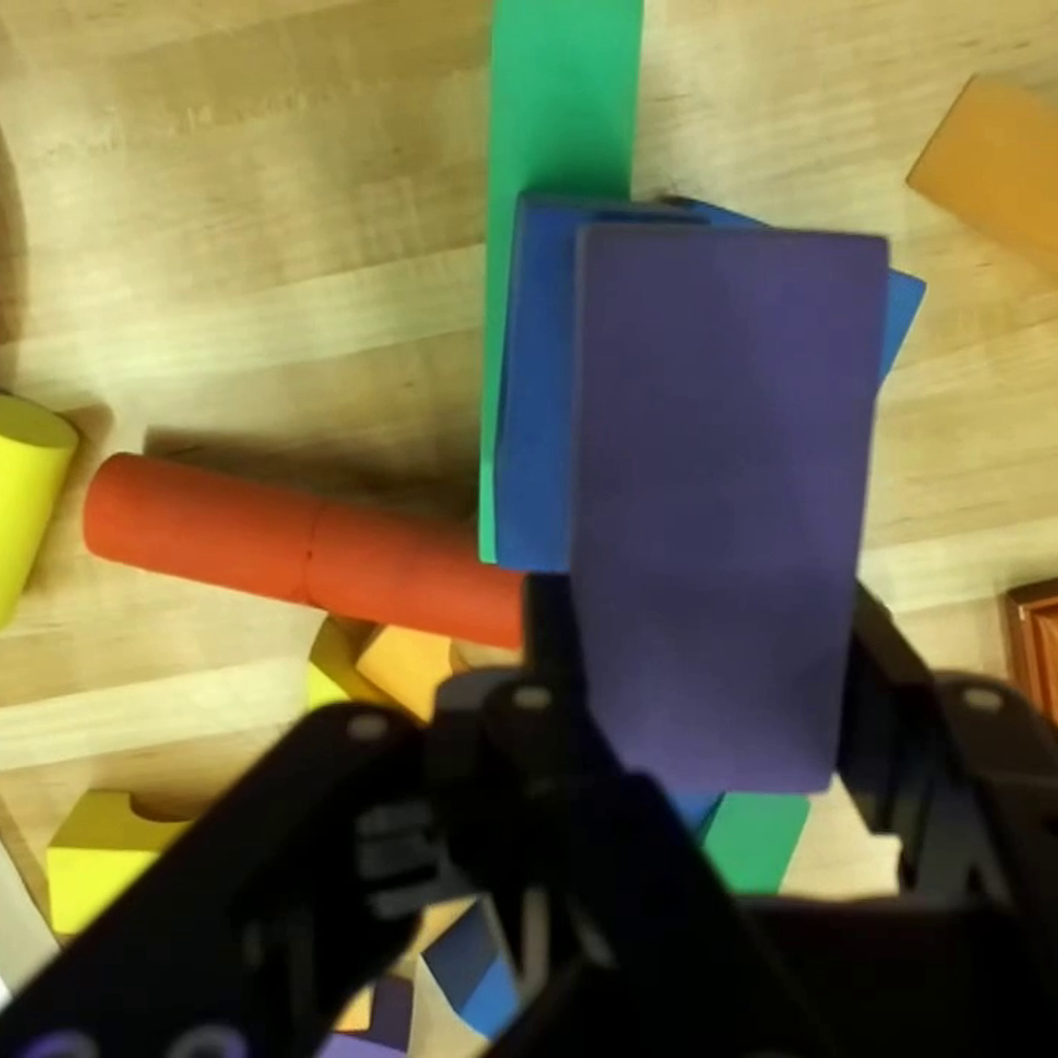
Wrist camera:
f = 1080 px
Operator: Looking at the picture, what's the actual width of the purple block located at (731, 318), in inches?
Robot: 1.4 in
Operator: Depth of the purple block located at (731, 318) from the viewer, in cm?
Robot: 13.2 cm
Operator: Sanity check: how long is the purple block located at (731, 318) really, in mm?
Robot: 74 mm
